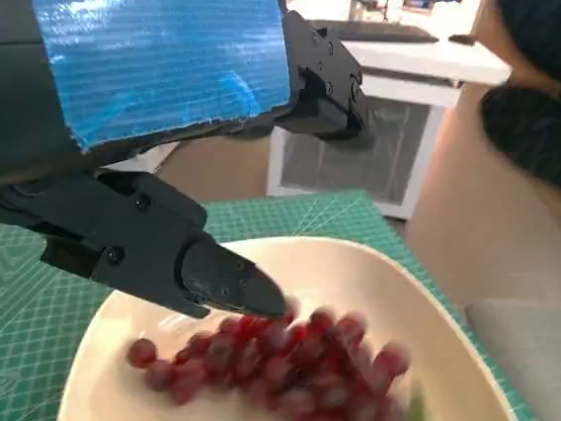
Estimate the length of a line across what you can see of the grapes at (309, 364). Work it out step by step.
Actual size ≈ 16.8 cm
Endpoints: (129, 364), (408, 364)
Apparent size = 408 − 129 = 279 px
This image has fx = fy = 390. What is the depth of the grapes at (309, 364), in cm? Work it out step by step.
Depth = focal length × actual size / apparent size = 390 × 16.8 / 279 = 23.5 cm
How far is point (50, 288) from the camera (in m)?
0.316
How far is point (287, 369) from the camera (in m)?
0.219
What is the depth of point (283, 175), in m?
1.674
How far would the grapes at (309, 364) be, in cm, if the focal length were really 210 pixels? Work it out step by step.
Depth = focal length × actual size / apparent size = 210 × 16.8 / 279 = 12.6 cm
